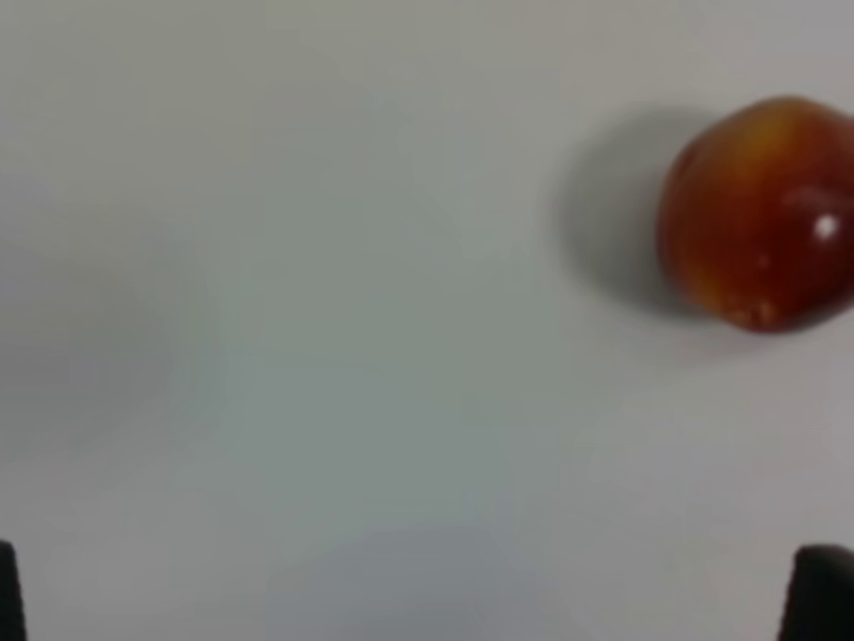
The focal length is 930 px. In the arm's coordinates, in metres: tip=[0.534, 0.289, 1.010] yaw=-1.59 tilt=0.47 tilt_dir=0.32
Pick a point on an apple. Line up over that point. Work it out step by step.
Apple: at (756, 206)
Spot straight below the gripper: (482, 471)
Gap right in the image ≈ 0.087 m
Gap up in the image ≈ 0.086 m
Image right, in the arm's axes = (cos(yaw), sin(yaw)) = (cos(-1.59), sin(-1.59)) = (-0.019, -1.000)
Image up, in the arm's axes = (-sin(yaw), cos(yaw)) = (1.000, -0.019)
Move = gap right × image right + gap up × image up = 0.087 × (-0.019, -1.000) + 0.086 × (1.000, -0.019) = (0.084, -0.089) m
Goal = tip + move = (0.534, 0.289) + (0.084, -0.089) = (0.618, 0.200) m
Distance to move = √(0.084² + (-0.089)²) = 0.122 m
Lined up before the move (within 0.02 m)? 0.122 ≥ 0.02, so no
